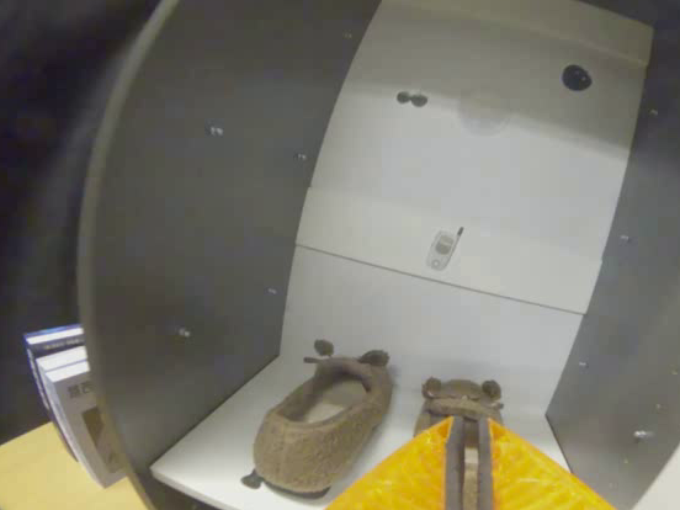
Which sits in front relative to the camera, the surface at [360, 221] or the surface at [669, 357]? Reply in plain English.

The surface at [669, 357] is nearer.

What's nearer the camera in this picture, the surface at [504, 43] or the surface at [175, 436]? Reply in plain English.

The surface at [175, 436] is nearer.

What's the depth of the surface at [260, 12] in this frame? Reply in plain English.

9.5 inches.

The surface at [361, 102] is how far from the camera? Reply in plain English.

Its depth is about 17.5 inches.

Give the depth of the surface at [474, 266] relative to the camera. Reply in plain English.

It's roughly 16.6 inches from the lens.

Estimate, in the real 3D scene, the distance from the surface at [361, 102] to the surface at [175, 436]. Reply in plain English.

roughly 16.9 inches

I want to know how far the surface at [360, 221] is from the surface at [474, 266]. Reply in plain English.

It's about 5.5 inches.

